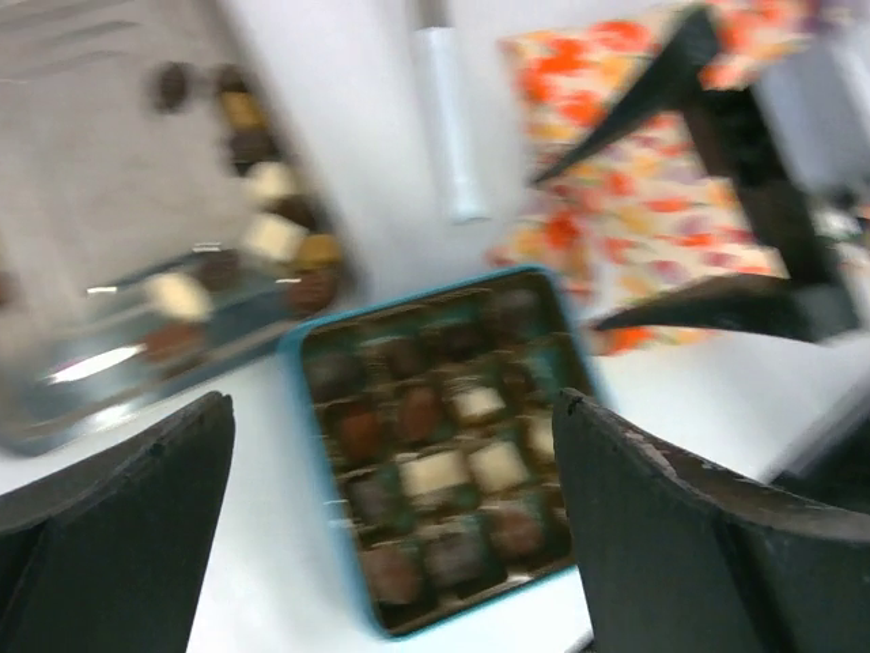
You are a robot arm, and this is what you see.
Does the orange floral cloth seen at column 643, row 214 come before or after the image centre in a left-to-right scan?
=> after
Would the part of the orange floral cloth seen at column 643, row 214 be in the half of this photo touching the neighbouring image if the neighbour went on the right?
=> yes
